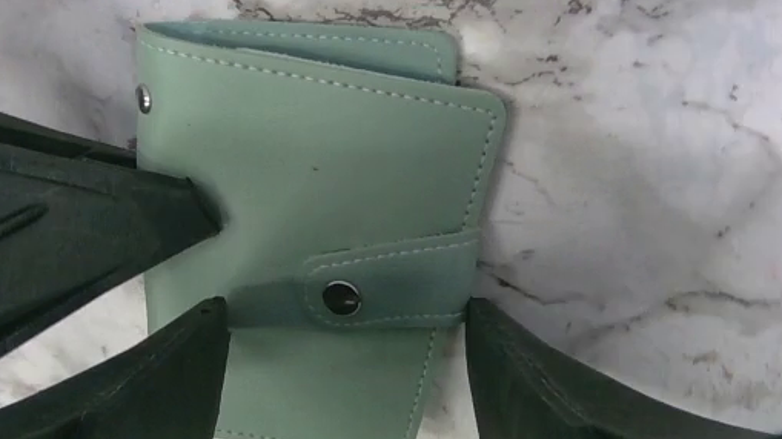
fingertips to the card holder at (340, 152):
41 mm
